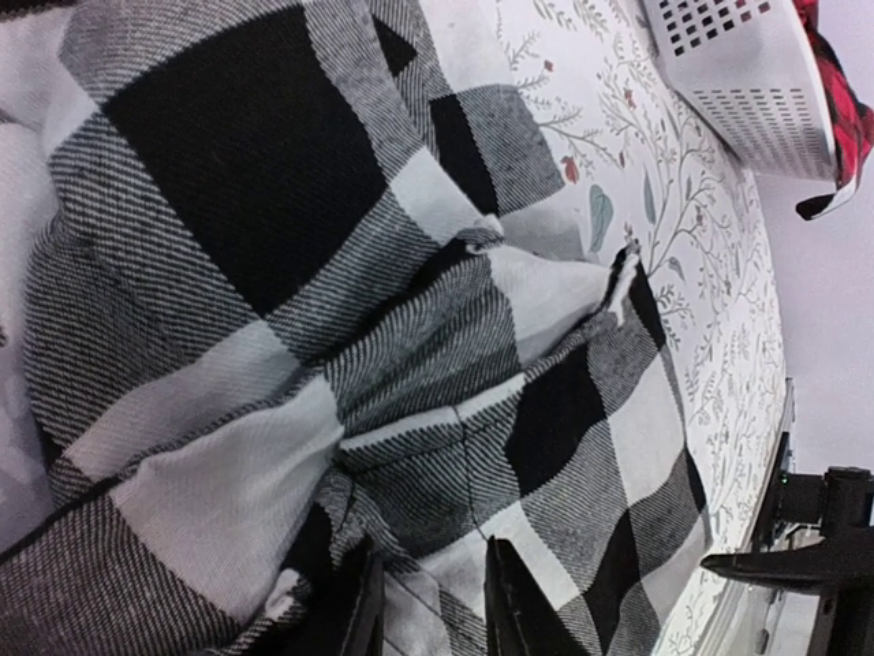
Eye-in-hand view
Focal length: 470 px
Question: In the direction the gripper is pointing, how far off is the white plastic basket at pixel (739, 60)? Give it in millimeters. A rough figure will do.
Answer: 195 mm

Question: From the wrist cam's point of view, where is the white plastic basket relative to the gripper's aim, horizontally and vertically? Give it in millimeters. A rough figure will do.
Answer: right by 185 mm, up by 140 mm

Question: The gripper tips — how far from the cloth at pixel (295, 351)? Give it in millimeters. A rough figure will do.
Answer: 56 mm

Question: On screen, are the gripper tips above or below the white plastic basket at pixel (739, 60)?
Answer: below

